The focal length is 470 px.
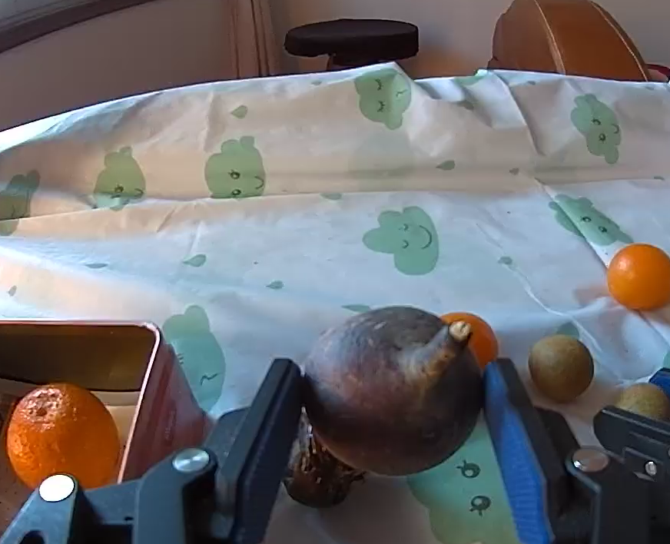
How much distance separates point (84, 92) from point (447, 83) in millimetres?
1357

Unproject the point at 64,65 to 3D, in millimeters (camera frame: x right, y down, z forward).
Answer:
(-850, -608, 1165)

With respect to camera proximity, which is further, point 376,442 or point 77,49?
point 77,49

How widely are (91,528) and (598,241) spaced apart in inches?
11.28

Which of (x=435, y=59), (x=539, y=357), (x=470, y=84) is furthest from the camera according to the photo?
(x=435, y=59)

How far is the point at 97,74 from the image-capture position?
4.314 feet

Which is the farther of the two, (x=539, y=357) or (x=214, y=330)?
(x=214, y=330)

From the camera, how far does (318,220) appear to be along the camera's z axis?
0.293 meters

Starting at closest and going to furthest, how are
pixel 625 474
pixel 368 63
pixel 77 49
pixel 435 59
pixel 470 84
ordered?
pixel 625 474
pixel 470 84
pixel 77 49
pixel 368 63
pixel 435 59

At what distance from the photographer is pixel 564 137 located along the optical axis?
32.2 cm

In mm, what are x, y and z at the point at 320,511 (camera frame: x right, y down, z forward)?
(-7, 82, 147)

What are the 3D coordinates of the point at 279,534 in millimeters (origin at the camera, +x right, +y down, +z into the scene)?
(-21, 89, 141)

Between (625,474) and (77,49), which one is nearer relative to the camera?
(625,474)

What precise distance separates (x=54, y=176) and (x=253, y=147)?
16.8 cm

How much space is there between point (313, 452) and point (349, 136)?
0.795 ft

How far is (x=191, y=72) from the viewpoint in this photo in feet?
5.993

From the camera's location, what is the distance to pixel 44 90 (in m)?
1.116

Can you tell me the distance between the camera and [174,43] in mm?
1673

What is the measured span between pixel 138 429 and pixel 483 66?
2.468 meters

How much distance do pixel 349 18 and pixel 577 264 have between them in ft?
7.694

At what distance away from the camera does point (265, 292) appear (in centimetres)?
24.0

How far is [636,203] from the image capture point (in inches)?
11.44

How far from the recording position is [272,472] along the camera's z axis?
9.1cm
